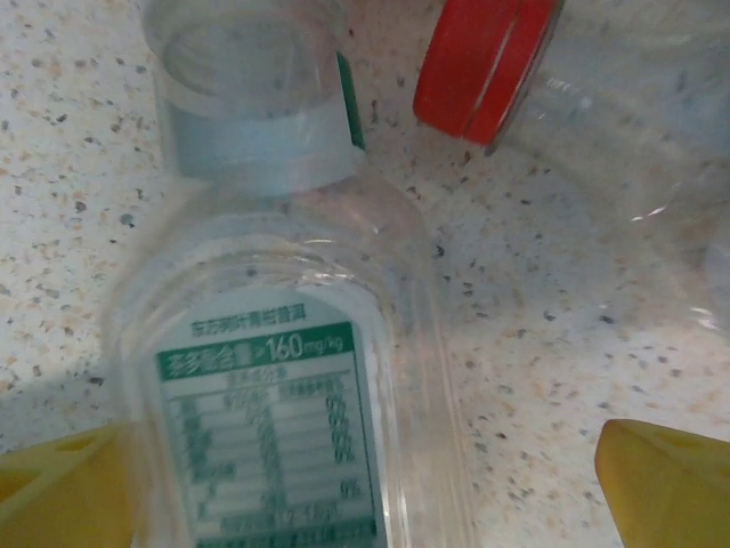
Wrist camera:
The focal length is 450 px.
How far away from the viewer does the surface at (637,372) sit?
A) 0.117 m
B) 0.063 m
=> A) 0.117 m
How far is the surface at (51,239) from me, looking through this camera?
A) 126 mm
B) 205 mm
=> A) 126 mm
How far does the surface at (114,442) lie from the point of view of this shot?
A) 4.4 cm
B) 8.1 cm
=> B) 8.1 cm
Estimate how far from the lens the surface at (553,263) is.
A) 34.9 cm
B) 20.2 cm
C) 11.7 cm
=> C) 11.7 cm
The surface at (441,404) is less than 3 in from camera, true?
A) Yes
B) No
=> B) No
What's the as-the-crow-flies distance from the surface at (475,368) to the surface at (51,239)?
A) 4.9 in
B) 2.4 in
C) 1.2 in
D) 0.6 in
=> A) 4.9 in
